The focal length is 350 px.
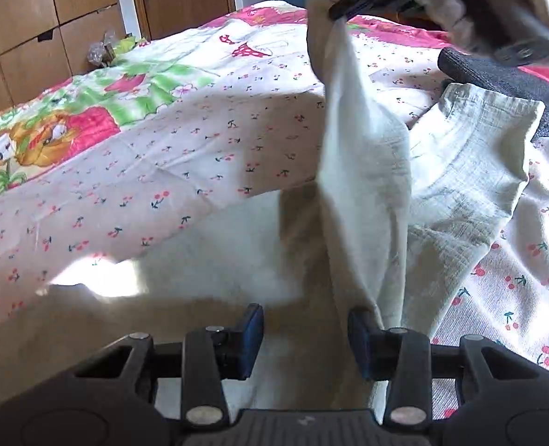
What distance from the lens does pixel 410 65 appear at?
491mm

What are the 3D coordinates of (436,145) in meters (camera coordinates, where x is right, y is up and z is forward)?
(0.165, 0.081, 0.322)

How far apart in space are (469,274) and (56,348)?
0.245 metres

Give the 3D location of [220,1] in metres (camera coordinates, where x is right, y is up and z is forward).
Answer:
(-0.516, 1.955, 2.594)

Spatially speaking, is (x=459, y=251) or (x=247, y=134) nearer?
(x=459, y=251)

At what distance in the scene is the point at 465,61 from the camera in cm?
36.7

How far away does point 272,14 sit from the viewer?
1172 mm

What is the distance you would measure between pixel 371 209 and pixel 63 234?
0.804ft

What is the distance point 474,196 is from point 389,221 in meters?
0.146

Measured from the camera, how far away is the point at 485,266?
19.1cm

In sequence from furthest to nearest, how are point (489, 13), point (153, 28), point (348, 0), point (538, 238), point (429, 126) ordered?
point (153, 28), point (429, 126), point (348, 0), point (538, 238), point (489, 13)

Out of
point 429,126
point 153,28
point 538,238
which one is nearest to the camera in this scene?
point 538,238

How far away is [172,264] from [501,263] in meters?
0.204

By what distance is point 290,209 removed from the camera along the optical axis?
211 millimetres

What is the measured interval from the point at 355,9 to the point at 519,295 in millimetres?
261

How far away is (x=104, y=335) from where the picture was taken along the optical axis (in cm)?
15.5

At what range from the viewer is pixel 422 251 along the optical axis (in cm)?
20.9

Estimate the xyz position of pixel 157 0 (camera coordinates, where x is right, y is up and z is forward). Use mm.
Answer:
(-969, 1762, 2235)

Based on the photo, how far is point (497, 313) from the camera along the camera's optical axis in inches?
6.48

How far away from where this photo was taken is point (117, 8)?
1678 mm

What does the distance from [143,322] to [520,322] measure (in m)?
0.207

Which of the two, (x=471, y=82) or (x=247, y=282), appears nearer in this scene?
(x=247, y=282)

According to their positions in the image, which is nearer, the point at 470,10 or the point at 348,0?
the point at 470,10
